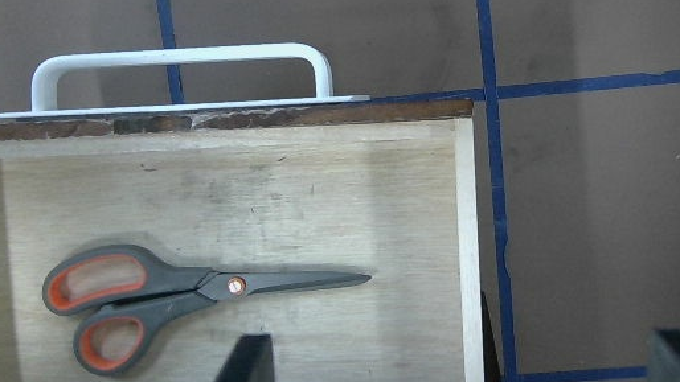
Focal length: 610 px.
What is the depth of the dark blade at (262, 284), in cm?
37.2
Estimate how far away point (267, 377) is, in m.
0.14
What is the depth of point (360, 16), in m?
0.47
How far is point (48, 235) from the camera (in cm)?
38.2
